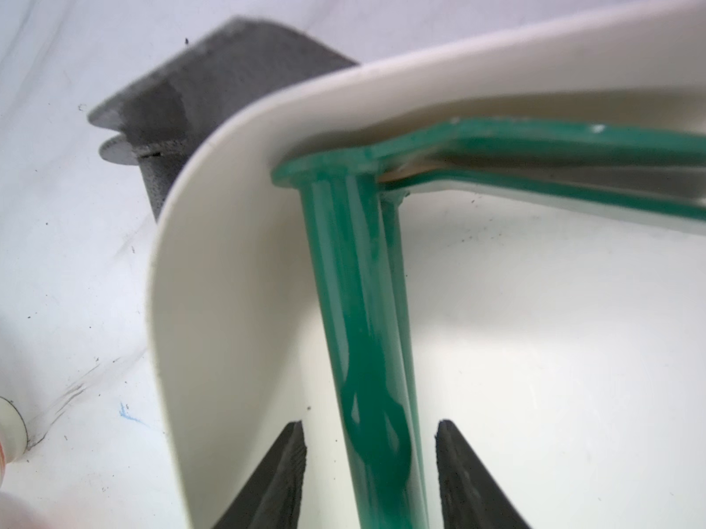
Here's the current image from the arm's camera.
**Question:** I'm trying to figure out if pixel [93, 437] or pixel [502, 277] is closer to the camera. Which?
**Answer:** pixel [502, 277]

**Question:** Depth reading at pixel [5, 122] (centimeters)? Round it.
**Answer:** 18 cm

**Question:** What is the depth separation between pixel [641, 314] and pixel [142, 262], the farther of the two (centimeters)? Round it.
**Answer:** 6 cm

**Question:** What distance is there between pixel [142, 262] and pixel [5, 122] (centimeters)? Round it.
**Answer:** 12 cm

